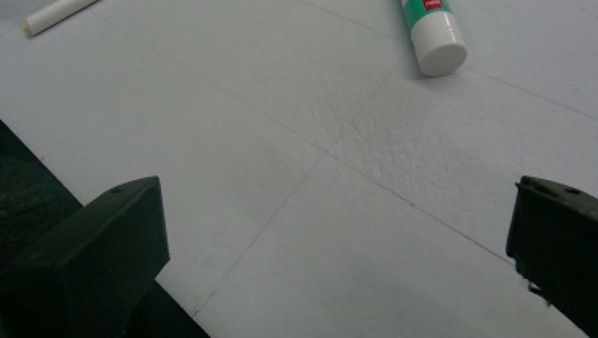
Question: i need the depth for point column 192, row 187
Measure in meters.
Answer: About 0.202 m.

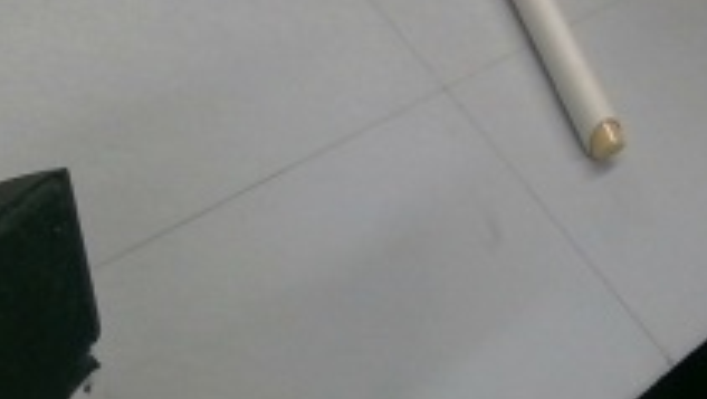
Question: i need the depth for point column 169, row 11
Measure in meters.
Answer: About 0.230 m.

